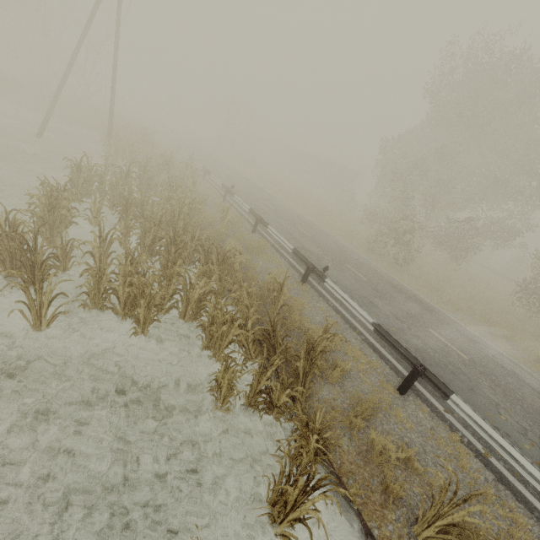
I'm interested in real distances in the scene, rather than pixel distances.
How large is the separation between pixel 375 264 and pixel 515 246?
1165 centimetres

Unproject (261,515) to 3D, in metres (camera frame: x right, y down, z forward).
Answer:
(-0.11, 3.44, 3.78)

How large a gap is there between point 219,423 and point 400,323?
306 inches

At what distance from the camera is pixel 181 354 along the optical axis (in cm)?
635

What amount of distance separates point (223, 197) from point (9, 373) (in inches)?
628

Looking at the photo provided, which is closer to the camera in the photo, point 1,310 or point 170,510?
point 170,510

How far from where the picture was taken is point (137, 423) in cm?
474

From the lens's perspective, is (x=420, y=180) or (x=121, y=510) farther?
(x=420, y=180)

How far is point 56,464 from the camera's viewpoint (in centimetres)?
389

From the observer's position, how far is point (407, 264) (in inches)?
765

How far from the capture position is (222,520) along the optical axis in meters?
3.99

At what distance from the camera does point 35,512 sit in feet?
11.2

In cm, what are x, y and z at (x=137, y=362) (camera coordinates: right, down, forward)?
(-284, 197, 577)

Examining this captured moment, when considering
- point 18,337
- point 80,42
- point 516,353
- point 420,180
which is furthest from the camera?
point 420,180

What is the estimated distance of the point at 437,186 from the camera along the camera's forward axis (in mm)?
20156

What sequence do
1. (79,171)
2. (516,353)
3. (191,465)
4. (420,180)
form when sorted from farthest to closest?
(420,180), (516,353), (79,171), (191,465)

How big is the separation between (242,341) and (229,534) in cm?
309

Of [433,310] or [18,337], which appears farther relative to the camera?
[433,310]

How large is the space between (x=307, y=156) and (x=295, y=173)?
403cm

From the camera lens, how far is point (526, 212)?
19859 millimetres

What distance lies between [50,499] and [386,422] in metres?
6.03

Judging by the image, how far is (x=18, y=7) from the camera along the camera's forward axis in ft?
98.9

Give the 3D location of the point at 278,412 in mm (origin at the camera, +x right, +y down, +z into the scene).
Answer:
(179, 2876, 5461)
